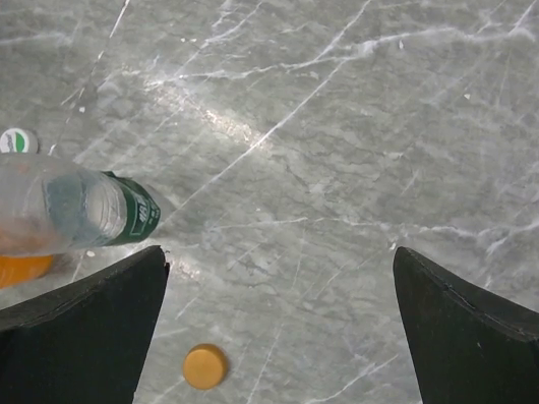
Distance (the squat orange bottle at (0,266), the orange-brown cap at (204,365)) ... 7.6 in
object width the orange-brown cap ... 1.7 in
